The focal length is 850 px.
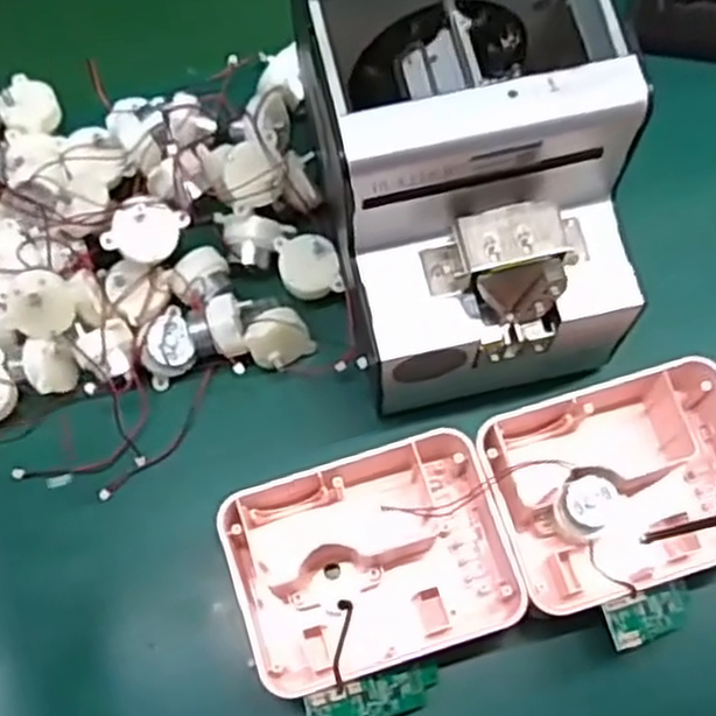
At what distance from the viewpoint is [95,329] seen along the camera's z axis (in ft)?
1.476

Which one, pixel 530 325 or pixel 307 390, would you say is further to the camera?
pixel 307 390

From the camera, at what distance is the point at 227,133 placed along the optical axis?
0.498 meters

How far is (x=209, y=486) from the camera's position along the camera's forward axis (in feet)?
1.512

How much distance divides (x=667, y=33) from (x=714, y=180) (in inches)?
3.83

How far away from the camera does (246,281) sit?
1.571 feet

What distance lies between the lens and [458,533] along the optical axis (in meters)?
0.427

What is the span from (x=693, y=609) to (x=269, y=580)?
211mm

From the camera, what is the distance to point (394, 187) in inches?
14.13

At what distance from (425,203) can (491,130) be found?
0.190ft

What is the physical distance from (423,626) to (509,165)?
218 millimetres

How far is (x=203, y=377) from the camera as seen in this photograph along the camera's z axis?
45.9cm

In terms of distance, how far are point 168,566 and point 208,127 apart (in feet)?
0.799

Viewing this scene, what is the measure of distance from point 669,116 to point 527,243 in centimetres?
26.0

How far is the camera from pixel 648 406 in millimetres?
443

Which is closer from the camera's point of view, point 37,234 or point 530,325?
point 530,325

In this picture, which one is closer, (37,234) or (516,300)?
(516,300)

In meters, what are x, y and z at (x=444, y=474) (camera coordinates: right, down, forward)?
(0.045, 0.061, 0.432)

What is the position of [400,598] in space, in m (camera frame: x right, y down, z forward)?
(0.022, 0.122, 0.416)

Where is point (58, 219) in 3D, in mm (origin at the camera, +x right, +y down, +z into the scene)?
(-154, -68, 455)

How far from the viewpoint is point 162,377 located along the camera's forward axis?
0.461 meters
